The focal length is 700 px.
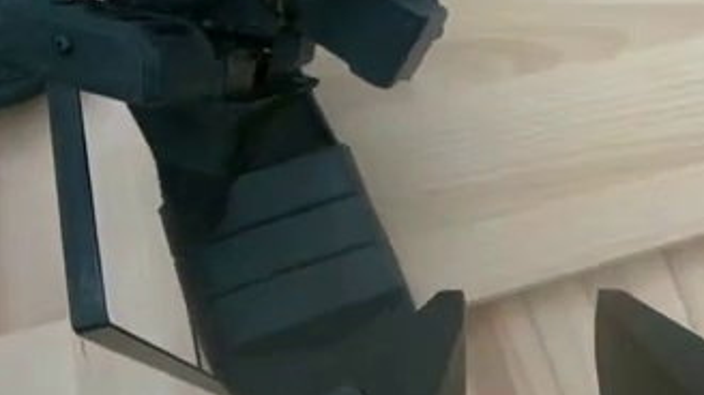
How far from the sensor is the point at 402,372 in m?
0.08

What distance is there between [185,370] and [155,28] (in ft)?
0.53

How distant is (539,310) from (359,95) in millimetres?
168

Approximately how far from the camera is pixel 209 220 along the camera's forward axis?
0.32m

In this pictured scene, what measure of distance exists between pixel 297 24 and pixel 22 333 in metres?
0.26

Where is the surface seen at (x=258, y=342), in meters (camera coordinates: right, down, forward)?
(-0.040, 0.065, 0.324)

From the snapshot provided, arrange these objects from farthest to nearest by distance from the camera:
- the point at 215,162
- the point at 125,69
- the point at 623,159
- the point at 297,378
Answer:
the point at 623,159 > the point at 297,378 > the point at 215,162 > the point at 125,69

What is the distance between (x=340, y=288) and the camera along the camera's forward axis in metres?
0.32

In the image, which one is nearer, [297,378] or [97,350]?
[297,378]

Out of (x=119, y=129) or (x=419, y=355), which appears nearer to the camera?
(x=419, y=355)

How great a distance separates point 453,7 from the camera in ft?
1.44

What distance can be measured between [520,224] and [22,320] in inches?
11.25

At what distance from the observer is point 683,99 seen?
0.41 metres

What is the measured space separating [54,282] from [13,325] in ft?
0.10

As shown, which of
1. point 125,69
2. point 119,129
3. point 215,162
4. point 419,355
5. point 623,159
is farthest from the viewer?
point 119,129

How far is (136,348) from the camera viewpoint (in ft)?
0.87

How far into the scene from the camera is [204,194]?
312 mm

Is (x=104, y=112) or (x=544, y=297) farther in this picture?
(x=104, y=112)

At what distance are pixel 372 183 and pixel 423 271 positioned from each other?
59 mm

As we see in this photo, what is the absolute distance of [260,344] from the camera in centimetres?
32.5

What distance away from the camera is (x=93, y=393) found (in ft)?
1.34

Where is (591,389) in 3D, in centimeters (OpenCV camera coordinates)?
(13.9, 11.2, 38.7)

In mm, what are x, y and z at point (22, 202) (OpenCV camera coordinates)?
(-194, 3, 454)
